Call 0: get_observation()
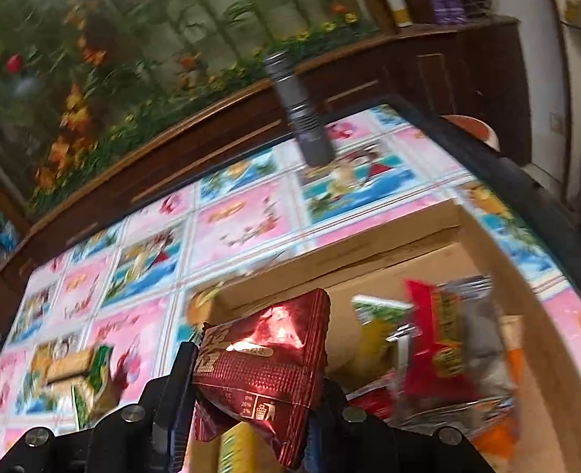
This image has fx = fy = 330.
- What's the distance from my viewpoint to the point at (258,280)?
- 242 mm
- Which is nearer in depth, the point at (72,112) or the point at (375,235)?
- The point at (375,235)
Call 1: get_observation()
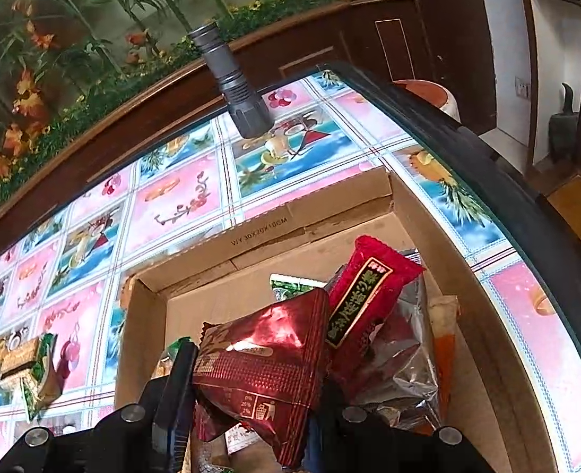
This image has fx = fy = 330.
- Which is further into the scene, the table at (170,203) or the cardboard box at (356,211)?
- The table
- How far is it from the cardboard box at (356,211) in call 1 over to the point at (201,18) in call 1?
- 1135 mm
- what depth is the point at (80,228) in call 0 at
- 1188 mm
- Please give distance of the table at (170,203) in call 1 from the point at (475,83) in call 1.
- 1427 mm
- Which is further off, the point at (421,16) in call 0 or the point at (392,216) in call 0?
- The point at (421,16) in call 0
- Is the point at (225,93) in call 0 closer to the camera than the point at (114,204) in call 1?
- No
